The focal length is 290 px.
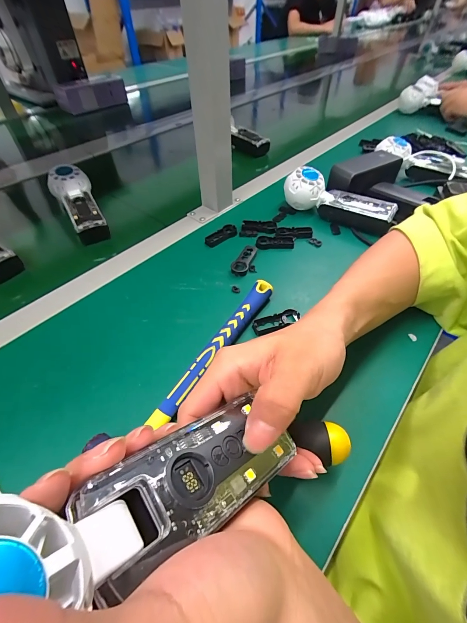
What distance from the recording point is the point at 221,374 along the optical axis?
0.167m

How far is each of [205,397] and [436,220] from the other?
0.302 meters

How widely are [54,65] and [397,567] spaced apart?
51.48 inches

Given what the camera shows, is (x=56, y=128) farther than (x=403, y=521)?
Yes

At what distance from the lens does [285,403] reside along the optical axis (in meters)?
0.137

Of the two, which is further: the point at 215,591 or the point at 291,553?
the point at 291,553

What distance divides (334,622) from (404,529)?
21.0 centimetres

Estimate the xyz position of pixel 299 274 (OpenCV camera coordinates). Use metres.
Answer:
(0.089, -0.049, 0.382)

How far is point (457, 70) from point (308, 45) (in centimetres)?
98.1

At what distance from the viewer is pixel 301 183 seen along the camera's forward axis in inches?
17.04

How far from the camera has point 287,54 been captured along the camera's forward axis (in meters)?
1.562

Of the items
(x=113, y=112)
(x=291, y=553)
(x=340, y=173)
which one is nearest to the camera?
(x=291, y=553)

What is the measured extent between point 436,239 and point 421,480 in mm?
237

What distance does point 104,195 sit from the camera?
1.077 metres

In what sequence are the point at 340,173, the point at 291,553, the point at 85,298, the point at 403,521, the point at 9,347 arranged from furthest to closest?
1. the point at 340,173
2. the point at 85,298
3. the point at 9,347
4. the point at 403,521
5. the point at 291,553

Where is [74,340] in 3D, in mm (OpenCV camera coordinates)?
(-170, 30, 306)

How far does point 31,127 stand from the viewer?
0.962m

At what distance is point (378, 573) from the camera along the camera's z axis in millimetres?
275

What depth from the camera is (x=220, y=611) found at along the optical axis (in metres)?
0.079

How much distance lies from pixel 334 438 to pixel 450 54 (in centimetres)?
188.6

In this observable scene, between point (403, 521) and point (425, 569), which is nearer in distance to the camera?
point (425, 569)

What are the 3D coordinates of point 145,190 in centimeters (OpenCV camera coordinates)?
(-34.8, -47.6, 113.3)

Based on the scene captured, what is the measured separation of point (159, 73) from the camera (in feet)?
4.160
